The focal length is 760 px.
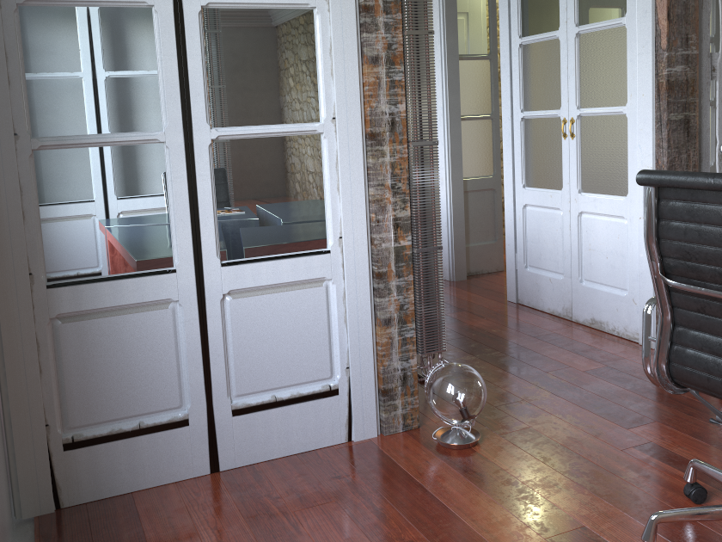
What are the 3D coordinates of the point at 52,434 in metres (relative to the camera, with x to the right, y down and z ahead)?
(-0.98, 0.51, 2.45)

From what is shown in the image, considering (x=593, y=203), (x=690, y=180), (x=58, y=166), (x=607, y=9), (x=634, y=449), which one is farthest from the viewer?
(x=593, y=203)

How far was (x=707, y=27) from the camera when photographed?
3.20m

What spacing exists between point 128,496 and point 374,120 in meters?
1.52

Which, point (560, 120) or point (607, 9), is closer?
point (607, 9)

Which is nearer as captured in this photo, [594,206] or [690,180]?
[690,180]

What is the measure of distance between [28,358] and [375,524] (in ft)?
3.84

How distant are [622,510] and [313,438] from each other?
1.08m

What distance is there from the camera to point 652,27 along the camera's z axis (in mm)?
3468

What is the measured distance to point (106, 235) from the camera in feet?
7.96

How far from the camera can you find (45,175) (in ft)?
7.62

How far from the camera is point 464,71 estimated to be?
5.40 metres

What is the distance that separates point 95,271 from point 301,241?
2.29ft

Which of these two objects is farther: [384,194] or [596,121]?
[596,121]

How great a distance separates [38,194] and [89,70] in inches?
16.2

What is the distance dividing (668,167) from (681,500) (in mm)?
1427

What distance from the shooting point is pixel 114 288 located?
2.45 meters

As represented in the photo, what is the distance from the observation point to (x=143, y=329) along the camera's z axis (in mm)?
2521

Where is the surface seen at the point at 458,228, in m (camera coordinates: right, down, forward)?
(0.70, -0.31, 5.45)

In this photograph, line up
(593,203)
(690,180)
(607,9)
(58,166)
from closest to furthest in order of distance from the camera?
(690,180) → (58,166) → (607,9) → (593,203)

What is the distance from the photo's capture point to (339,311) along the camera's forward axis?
2.79 m

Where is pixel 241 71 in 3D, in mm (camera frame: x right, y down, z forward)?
(-400, -668, 2515)

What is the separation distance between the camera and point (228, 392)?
2.67m
